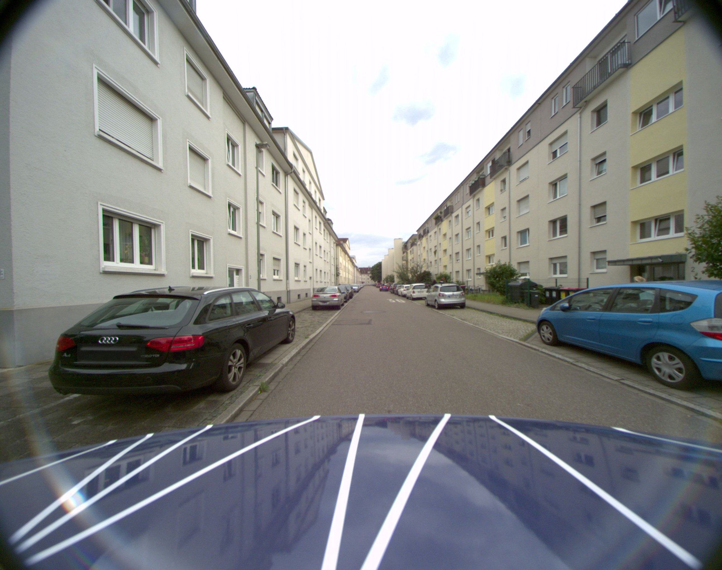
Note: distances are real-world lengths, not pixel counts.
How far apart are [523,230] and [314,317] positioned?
19.4 meters

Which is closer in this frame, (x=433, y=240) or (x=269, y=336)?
(x=269, y=336)

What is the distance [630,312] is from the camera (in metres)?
4.50

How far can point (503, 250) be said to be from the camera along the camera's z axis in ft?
81.2

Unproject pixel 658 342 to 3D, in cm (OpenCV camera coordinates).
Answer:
(433, 80, 370)

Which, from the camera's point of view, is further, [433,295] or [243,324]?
[433,295]

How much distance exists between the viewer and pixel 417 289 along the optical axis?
79.6 feet

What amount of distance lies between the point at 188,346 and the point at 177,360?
161 mm

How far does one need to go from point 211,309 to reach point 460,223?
123ft

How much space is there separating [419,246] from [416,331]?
5964cm

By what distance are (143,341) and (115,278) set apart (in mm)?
4926

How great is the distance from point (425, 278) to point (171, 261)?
152ft

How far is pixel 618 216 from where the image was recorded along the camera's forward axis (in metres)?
13.3

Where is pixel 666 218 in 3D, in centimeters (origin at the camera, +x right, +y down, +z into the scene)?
(1522, -345, 1269)

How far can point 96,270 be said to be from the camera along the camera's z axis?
5.71 m

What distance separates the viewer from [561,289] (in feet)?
47.9

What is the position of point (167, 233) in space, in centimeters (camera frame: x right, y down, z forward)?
(-597, -168, 777)

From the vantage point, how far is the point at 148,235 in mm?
7340

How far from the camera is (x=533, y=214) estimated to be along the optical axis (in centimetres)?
2024

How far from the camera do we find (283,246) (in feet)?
60.1

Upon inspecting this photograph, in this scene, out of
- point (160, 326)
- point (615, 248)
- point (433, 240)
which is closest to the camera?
point (160, 326)

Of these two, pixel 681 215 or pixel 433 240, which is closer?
pixel 681 215

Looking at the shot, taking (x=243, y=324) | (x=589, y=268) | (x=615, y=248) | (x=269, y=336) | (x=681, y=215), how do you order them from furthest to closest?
(x=589, y=268)
(x=615, y=248)
(x=681, y=215)
(x=269, y=336)
(x=243, y=324)
